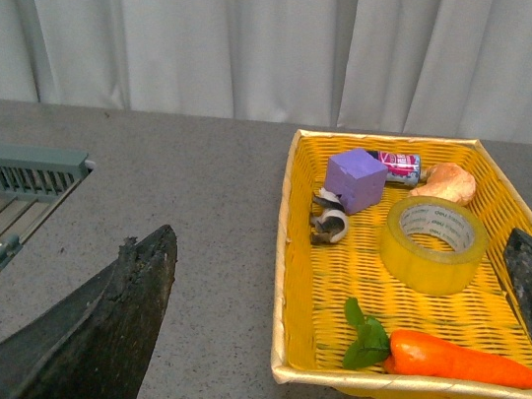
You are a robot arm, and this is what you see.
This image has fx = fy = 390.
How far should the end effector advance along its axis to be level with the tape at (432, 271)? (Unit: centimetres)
~21.6cm

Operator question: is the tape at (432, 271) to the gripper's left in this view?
no

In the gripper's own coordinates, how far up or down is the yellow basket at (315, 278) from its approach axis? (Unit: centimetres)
25.2cm down

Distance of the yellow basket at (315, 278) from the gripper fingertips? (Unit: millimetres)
~343mm

